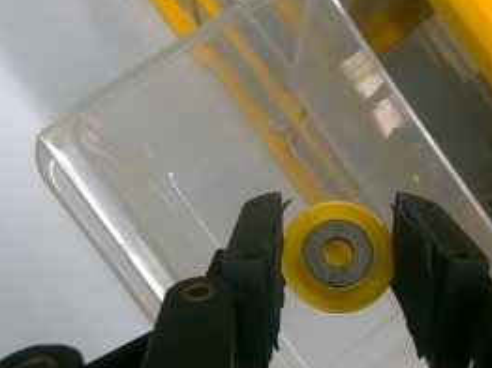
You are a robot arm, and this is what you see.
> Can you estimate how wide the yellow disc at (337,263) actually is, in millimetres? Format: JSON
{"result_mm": 24}
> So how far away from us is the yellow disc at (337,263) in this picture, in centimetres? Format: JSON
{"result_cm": 9.1}
